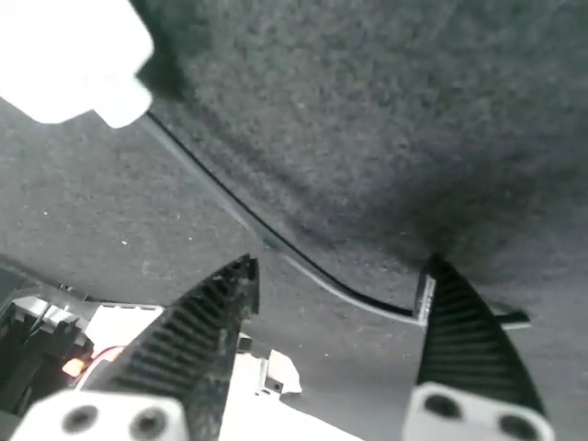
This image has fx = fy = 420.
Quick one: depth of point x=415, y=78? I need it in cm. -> approx. 7.9 cm
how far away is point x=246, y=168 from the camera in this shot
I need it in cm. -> approx. 11.2 cm
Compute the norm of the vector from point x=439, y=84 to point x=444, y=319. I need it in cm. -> approx. 5.2 cm
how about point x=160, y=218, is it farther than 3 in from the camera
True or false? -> true
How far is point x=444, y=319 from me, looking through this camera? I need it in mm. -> approx. 96 mm
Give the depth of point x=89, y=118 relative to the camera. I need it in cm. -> approx. 11.4 cm
